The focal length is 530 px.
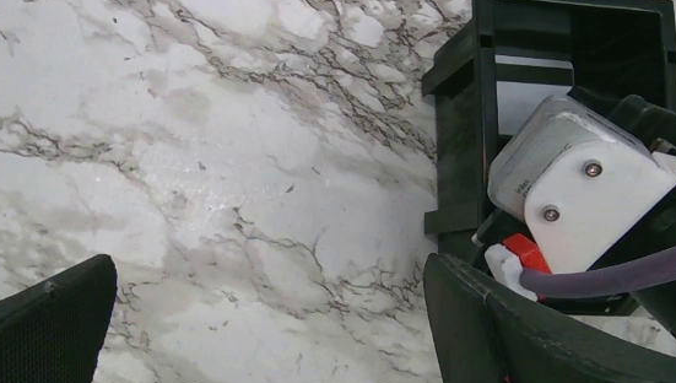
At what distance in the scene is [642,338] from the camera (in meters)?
0.37

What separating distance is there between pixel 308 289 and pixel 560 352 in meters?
0.25

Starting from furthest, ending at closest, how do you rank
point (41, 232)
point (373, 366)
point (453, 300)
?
point (373, 366)
point (41, 232)
point (453, 300)

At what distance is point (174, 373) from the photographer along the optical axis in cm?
29.7

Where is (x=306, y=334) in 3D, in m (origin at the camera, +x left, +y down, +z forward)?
(0.020, 0.086, 0.318)

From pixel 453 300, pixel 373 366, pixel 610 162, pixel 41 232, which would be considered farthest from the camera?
pixel 373 366

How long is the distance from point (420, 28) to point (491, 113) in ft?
0.37

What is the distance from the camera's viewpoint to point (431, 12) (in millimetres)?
366

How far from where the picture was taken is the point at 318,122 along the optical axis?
0.34m

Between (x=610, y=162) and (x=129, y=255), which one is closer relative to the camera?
(x=610, y=162)

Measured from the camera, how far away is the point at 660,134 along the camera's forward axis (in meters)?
0.22

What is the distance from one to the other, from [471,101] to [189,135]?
0.17 metres

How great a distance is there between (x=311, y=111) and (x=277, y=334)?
139 millimetres

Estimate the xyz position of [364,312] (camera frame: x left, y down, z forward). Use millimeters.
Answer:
(-16, 74, 328)

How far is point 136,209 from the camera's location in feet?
1.00

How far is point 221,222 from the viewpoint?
315mm

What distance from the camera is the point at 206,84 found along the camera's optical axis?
32.4cm

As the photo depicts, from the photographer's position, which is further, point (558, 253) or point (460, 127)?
point (460, 127)

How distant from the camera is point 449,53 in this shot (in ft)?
1.04

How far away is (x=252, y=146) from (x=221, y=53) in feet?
0.20

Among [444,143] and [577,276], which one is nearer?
[577,276]

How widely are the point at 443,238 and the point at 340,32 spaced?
14.8 centimetres

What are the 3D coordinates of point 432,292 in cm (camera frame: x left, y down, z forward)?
(-2.5, 2.7, 14.5)
